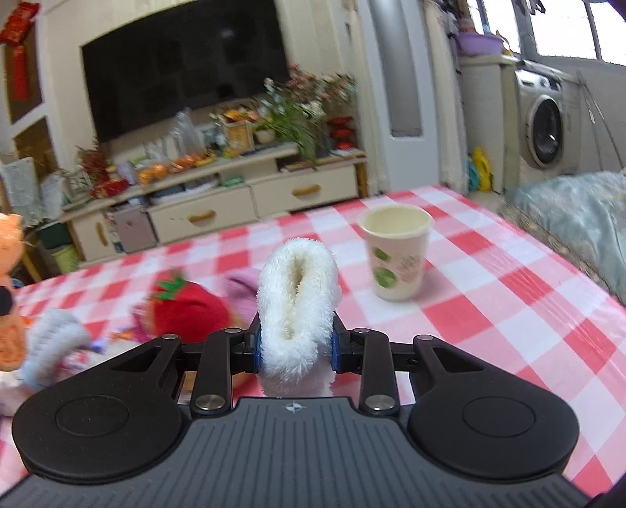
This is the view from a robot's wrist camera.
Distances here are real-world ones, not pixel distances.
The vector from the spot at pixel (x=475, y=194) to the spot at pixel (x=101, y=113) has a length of 83.6 inches.
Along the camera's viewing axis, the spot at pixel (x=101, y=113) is 46.5 inches out.
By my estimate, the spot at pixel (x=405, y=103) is 43.7 inches from the camera.
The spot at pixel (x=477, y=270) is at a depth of 10.7 inches.
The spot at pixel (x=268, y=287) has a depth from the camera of 4.7 inches.
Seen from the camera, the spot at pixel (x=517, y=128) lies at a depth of 42.7 inches.
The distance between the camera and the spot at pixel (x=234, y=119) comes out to 53.2 inches.
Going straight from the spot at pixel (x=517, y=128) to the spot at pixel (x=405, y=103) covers 25.7 inches.
